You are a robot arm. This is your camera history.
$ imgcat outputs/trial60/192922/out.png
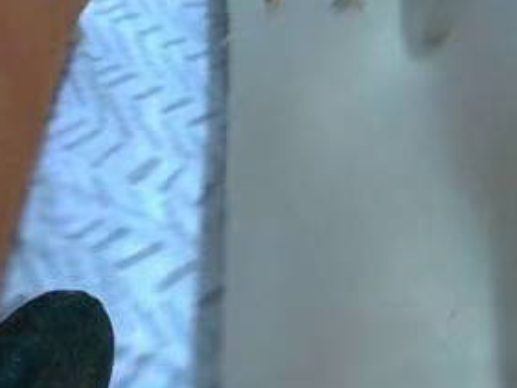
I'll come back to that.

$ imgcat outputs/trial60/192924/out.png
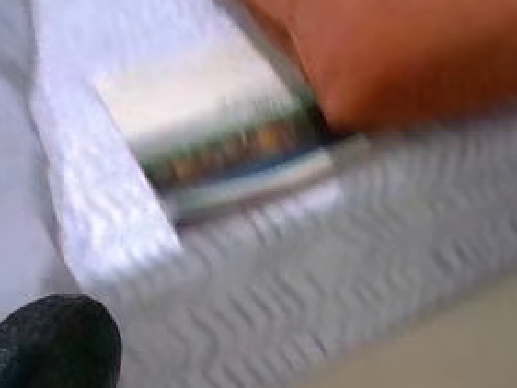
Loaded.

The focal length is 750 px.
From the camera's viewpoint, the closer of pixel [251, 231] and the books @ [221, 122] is pixel [251, 231].
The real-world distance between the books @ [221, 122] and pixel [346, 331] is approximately 218 mm.
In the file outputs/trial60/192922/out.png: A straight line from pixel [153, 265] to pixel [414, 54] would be 170 mm long.
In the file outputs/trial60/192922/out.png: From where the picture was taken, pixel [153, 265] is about 343 mm away.
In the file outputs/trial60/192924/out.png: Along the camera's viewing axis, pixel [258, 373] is 642 mm out.
